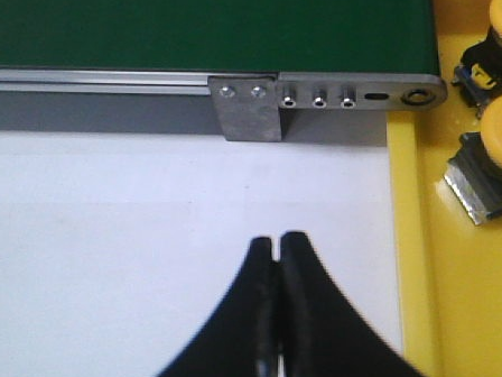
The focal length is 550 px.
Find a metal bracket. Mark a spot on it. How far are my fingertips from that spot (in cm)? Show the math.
Where the fingertips would meet: at (288, 278), depth ≈ 11.7 cm
Metal bracket: at (244, 100), depth ≈ 28.1 cm
Ahead = object depth - fingertip depth = 28.1 - 11.7 = 16.4 cm
Right of the fingertips ≈ -1.8 cm
Down from the fingertips ≈ -4.6 cm
Total distance = sqrt(ahead^2 + right^2 + down^2) = sqrt(16.4^2 + (-1.8)^2 + (-4.6)^2) = 17.1 cm
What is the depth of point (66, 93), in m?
0.284
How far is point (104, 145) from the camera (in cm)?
33.0
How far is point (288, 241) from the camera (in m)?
0.110
